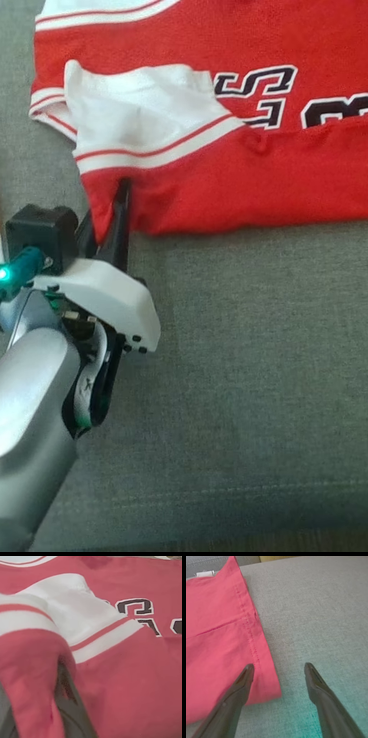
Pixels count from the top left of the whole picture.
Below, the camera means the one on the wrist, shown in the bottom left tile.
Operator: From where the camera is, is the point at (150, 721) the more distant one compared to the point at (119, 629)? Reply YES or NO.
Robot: NO
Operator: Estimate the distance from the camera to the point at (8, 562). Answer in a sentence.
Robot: Seen from the camera, the point at (8, 562) lies at a depth of 22.3 centimetres.
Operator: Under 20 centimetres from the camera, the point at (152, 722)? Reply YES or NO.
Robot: YES
